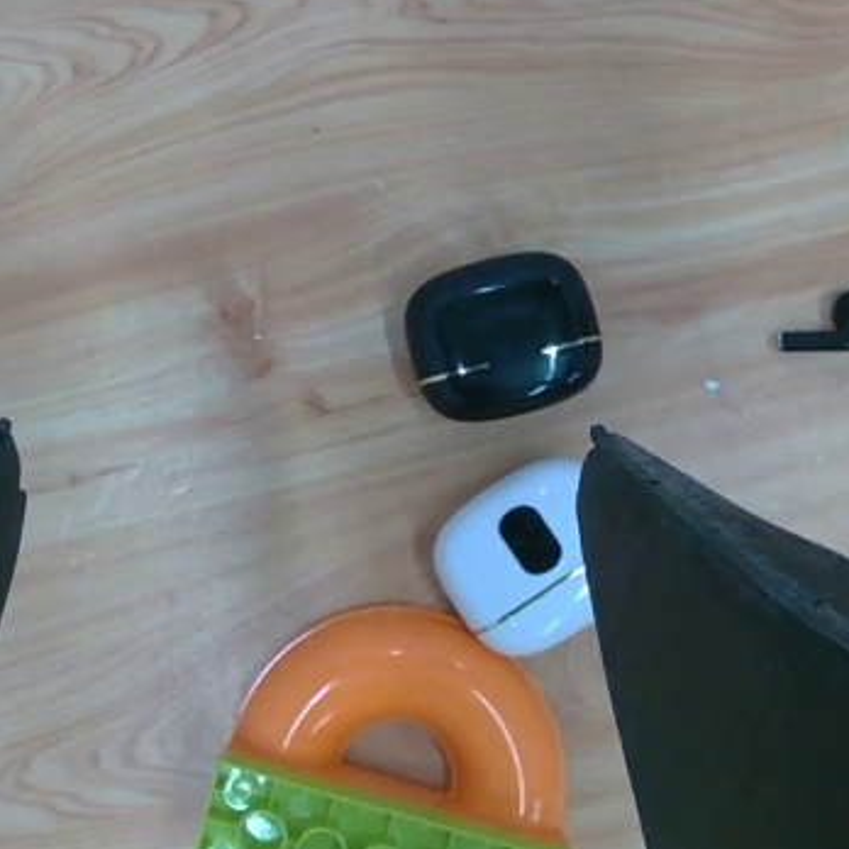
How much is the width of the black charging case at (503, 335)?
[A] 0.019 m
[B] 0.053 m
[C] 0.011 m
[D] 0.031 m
[B] 0.053 m
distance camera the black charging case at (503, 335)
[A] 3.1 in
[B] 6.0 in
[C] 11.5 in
[C] 11.5 in
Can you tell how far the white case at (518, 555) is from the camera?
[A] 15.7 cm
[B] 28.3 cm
[B] 28.3 cm
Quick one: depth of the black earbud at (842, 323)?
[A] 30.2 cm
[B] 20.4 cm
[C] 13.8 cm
[A] 30.2 cm
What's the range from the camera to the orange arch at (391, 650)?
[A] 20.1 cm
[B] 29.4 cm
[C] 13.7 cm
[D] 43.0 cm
[B] 29.4 cm
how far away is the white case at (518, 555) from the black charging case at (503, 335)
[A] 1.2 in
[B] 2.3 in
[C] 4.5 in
[B] 2.3 in
